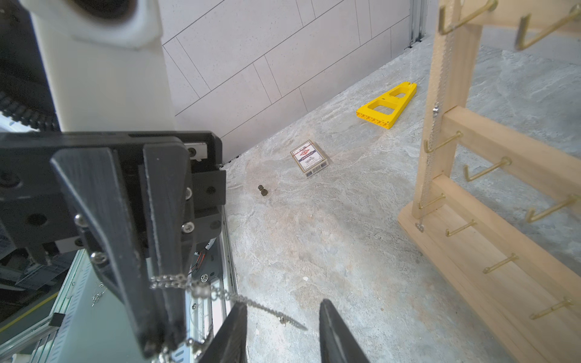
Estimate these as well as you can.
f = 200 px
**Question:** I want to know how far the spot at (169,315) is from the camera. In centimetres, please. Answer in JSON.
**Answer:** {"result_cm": 6.8}

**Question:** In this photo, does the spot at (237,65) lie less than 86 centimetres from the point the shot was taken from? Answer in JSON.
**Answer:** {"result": true}

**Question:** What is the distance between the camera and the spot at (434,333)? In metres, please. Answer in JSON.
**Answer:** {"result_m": 0.247}

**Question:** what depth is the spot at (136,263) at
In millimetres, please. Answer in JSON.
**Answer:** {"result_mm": 73}

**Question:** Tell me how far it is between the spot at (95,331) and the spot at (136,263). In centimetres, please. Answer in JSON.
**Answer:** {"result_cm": 63.0}

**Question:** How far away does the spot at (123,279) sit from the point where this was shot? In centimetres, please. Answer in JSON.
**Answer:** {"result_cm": 7.0}

